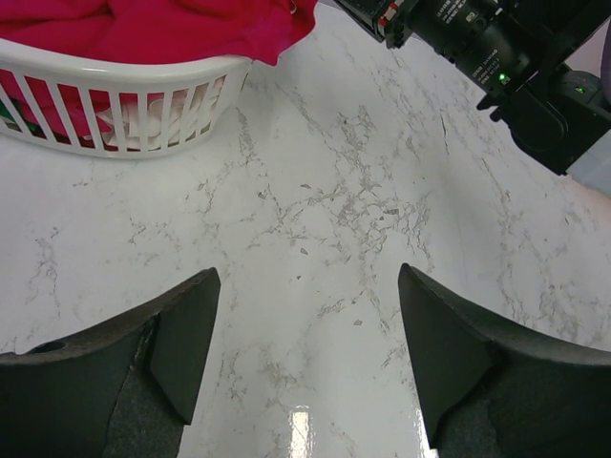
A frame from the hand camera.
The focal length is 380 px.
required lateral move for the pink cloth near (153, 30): left
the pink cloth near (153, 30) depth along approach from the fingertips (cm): 27.3
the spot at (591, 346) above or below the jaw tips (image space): below
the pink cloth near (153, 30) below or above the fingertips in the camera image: above
